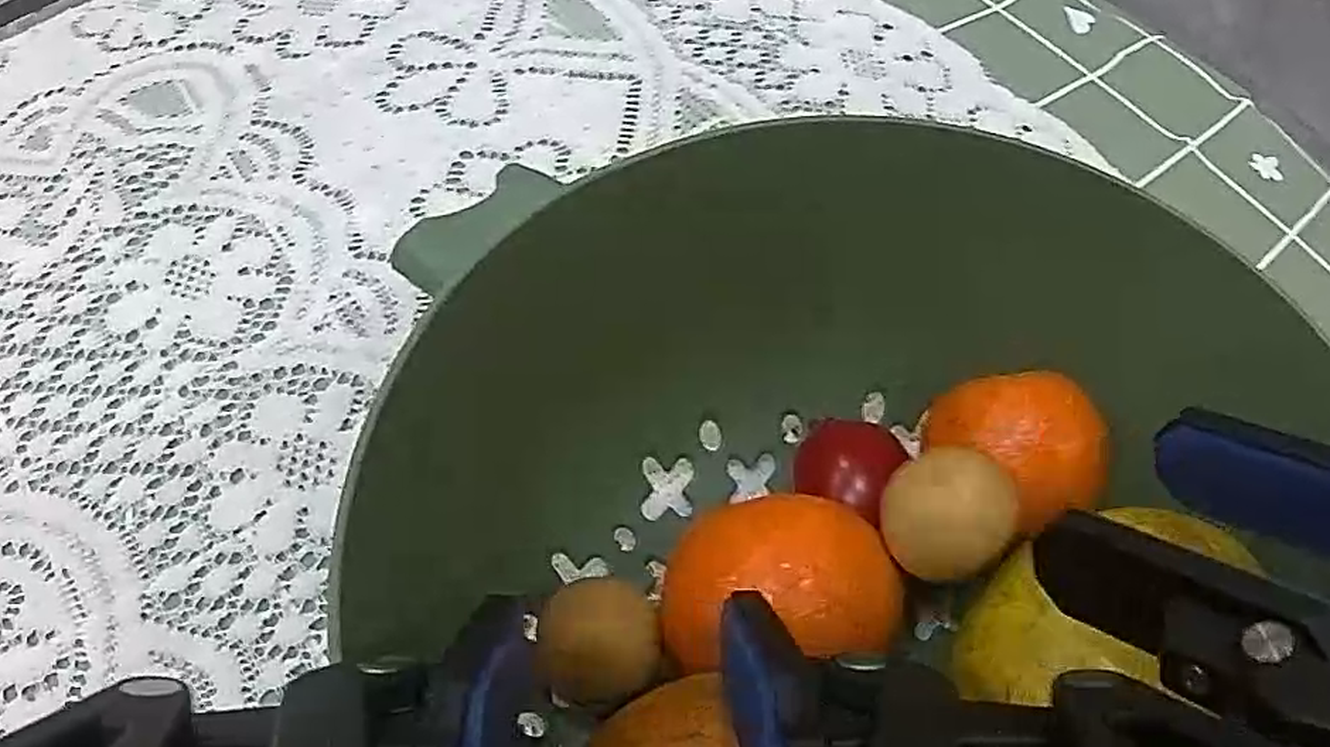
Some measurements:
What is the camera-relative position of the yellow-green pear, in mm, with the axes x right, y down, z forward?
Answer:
(73, 47, 179)
